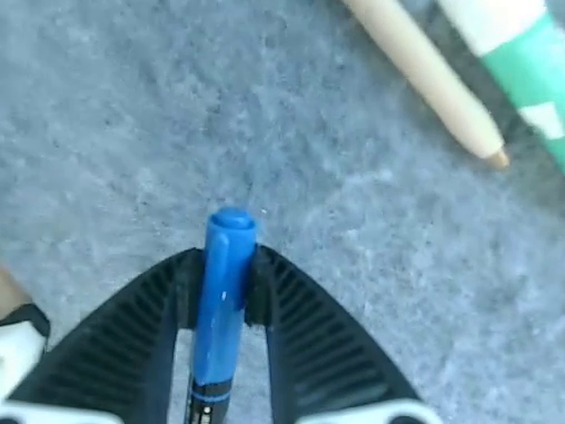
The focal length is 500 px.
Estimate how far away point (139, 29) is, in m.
0.151
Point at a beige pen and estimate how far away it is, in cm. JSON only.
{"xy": [396, 23], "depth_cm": 13.7}
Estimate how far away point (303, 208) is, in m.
0.154
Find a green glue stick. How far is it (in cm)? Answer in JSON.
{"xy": [535, 67], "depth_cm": 12.8}
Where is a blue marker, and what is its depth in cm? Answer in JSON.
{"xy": [220, 289], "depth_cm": 12.1}
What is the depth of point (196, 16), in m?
0.149
